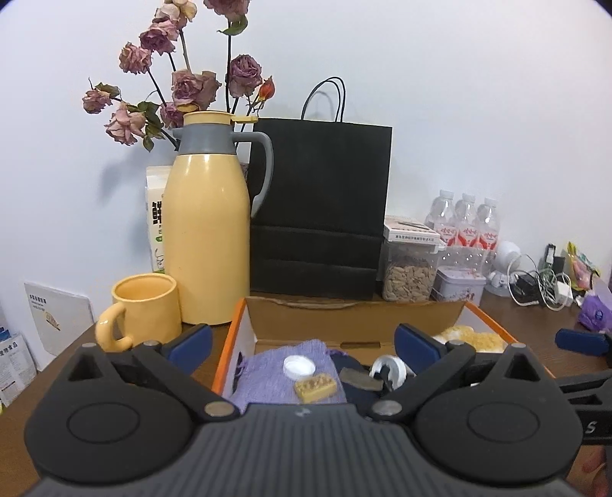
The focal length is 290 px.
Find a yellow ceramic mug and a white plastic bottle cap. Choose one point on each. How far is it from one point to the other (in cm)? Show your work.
Yellow ceramic mug: pixel (143, 312), depth ≈ 31.1 cm
White plastic bottle cap: pixel (299, 367), depth ≈ 24.8 cm
Difference across the image ≈ 19.9 cm
Depth difference = 31.1 − 24.8 = 6.3 cm
Straight-line distance = √(difference across the image² + depth difference²) = √(19.9² + 6.3²) = 20.9 cm
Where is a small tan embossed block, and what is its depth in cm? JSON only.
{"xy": [315, 386], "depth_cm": 21.9}
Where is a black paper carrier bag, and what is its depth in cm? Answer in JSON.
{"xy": [319, 208], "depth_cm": 51.1}
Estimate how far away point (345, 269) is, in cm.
53.0
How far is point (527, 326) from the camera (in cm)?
43.6
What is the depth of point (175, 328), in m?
0.36
